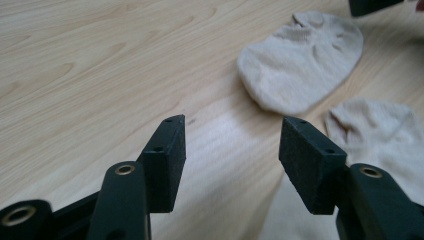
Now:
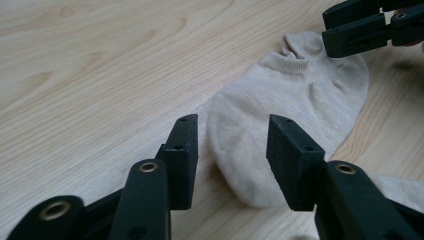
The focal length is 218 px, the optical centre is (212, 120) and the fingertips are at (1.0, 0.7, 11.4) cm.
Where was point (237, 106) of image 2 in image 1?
[257, 58]
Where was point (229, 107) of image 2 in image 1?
[251, 57]
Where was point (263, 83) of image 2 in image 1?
[277, 45]
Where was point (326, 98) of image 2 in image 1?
[326, 54]
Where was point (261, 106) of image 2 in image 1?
[275, 58]
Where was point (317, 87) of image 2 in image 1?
[319, 47]
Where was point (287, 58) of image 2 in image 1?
[294, 28]
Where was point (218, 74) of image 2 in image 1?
[240, 44]
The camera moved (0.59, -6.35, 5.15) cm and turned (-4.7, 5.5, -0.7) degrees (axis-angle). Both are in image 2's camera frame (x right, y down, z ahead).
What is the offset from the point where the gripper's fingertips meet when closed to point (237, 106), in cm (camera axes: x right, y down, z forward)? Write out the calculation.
In image 1: (257, 58)
Lens distortion: small
Corrected for the turn = (257, 58) rotated by (4.7, -5.5, 0.7) degrees = (237, 40)
Parallax in y = 40 - 106 = -66 px
Pixels from centre = 40 - 120 = -80 px
Depth = (focal length · move down - pixels from centre · move ahead) / parallax = (218 · (-6.35) - (-80) · 5.15) / (-66) = (-1384.3 - (-412)) / (-66) = -972.3 / (-66) = 14.7 cm
Right of the camera = (x - centre x) · depth / focal length = (237 - 212) · 14.7 / 218 = 1.7 cm
Down from the camera = (y - centre y) · depth / focal length = (106 - 120) · 14.7 / 218 = -0.9 cm
Offset = (right, down, depth) - fingertips = (1.7, -0.9, 14.7) - (1.0, 0.7, 11.4) = (0.7, -1.6, 3.3) cm
If I closed now, would that point be between the fingertips? no
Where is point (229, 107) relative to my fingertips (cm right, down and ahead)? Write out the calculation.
In image 1: (251, 57)
Lens distortion: small
Corrected for the turn = (251, 57) rotated by (4.7, -5.5, 0.7) degrees = (231, 38)
Parallax in y = 38 - 107 = -69 px
Pixels from centre = 38 - 120 = -82 px
Depth = (focal length · move down - pixels from centre · move ahead) / parallax = (218 · (-6.35) - (-82) · 5.15) / (-69) = (-1384.3 - (-422.3)) / (-69) = -962 / (-69) = 13.9 cm
Right of the camera = (x - centre x) · depth / focal length = (229 - 212) · 13.9 / 218 = 1.1 cm
Down from the camera = (y - centre y) · depth / focal length = (107 - 120) · 13.9 / 218 = -0.8 cm
Offset = (right, down, depth) - fingertips = (1.1, -0.8, 13.9) - (1.0, 0.7, 11.4) = (0.1, -1.5, 2.5) cm
If I closed now, would that point be between the fingertips? no
